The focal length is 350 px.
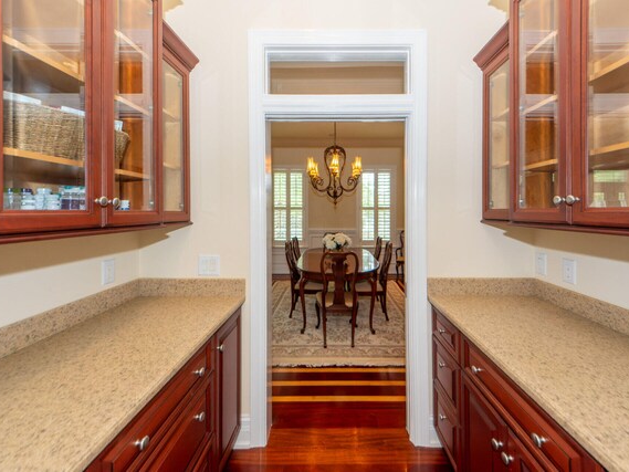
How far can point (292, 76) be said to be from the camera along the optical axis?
12.2ft

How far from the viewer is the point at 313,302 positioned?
17.3 feet

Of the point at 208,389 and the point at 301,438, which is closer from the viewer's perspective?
the point at 208,389

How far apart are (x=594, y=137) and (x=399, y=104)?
3.66 ft

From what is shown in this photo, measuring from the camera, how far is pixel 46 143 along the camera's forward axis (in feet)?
3.29

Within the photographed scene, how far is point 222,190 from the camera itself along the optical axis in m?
2.15

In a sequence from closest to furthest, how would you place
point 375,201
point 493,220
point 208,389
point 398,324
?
point 208,389 → point 493,220 → point 398,324 → point 375,201

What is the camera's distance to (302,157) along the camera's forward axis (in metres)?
7.71

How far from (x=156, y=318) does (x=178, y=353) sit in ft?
1.59

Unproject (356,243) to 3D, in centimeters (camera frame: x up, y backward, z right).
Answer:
(-17, -784, 92)

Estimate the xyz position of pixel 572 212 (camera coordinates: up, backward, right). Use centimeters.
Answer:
(8, -126, 91)

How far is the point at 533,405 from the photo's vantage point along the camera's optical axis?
1.07 metres

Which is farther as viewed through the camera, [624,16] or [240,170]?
[240,170]

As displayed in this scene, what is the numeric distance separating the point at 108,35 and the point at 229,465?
216 cm

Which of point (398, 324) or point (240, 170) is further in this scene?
point (398, 324)

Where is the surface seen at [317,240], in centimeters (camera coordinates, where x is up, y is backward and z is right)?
(-10, -781, 7)

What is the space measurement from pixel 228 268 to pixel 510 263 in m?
1.72

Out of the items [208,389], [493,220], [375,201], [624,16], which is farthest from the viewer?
[375,201]

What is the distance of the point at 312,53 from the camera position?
2.14 metres

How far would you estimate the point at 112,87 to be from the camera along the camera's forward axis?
123 cm

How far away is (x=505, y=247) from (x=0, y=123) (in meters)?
2.37

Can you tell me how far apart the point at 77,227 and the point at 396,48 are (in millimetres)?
1941

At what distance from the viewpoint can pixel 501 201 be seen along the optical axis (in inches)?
74.4
